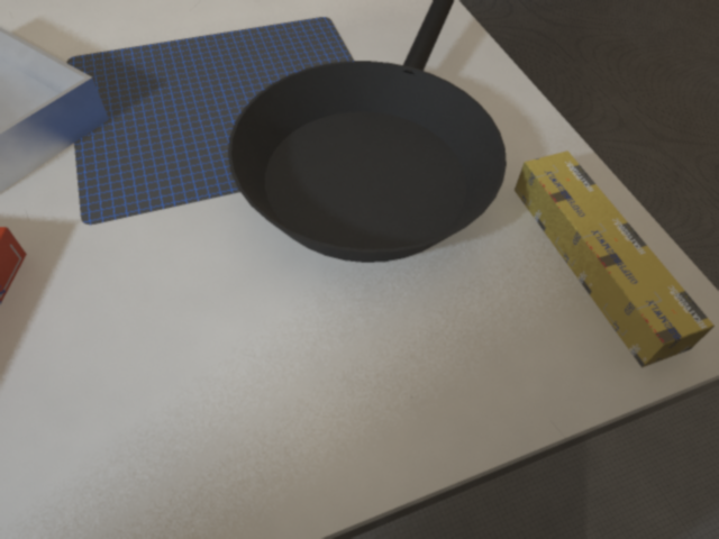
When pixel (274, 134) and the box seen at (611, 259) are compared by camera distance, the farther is pixel (274, 134).
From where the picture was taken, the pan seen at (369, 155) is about 55.1 centimeters away.
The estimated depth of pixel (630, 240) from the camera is 45.7 centimeters.
